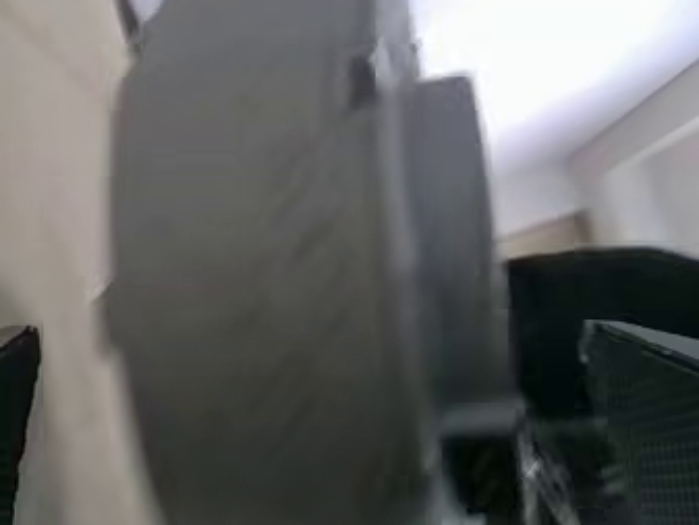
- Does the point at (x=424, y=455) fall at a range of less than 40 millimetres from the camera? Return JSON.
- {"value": false}
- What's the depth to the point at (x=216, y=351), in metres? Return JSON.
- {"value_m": 0.085}
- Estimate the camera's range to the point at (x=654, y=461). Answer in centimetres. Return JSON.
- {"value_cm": 9.1}
